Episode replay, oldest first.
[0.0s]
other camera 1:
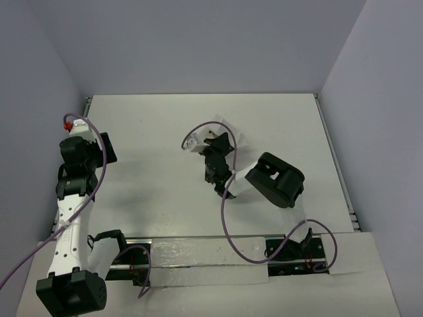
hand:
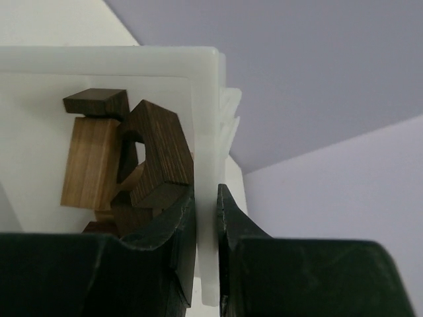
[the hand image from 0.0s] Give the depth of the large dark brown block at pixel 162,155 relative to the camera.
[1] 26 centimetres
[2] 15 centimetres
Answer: [2]
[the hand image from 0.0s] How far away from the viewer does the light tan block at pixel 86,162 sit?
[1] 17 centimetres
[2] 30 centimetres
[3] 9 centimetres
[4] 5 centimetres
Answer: [1]
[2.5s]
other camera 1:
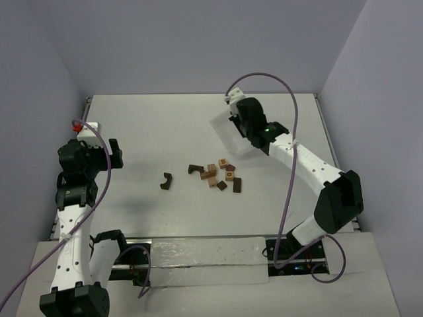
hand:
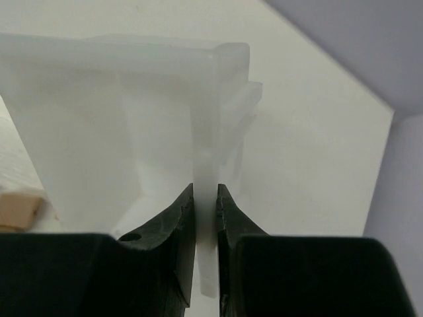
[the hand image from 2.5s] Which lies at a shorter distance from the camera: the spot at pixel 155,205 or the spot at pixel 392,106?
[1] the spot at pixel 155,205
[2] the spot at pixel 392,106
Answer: [1]
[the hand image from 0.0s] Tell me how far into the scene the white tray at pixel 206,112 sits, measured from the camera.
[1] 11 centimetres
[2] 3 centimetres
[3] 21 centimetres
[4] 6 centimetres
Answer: [1]
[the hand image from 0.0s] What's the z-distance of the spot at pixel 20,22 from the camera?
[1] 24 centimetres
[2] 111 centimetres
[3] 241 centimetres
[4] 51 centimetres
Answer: [1]
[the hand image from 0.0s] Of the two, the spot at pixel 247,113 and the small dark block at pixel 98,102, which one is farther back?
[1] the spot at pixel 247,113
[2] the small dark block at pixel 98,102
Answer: [1]
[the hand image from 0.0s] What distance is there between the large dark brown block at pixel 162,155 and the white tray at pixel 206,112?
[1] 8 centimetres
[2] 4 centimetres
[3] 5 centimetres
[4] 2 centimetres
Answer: [3]
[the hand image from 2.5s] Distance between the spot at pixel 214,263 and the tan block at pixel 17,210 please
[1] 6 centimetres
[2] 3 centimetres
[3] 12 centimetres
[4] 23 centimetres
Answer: [4]
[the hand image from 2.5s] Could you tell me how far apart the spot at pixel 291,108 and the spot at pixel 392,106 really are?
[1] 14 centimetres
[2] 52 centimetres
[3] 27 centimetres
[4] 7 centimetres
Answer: [3]
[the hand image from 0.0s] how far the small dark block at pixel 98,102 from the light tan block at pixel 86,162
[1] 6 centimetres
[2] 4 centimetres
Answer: [2]
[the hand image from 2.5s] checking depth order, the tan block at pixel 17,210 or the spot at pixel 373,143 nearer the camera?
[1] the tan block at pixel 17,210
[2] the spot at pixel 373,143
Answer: [1]
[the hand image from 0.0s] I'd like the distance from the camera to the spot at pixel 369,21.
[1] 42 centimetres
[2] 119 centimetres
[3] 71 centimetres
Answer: [1]
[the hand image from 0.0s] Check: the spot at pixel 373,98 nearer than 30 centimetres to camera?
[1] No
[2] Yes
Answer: [1]
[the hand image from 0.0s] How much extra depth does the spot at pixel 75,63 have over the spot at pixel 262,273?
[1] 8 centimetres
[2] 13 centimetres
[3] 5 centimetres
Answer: [1]
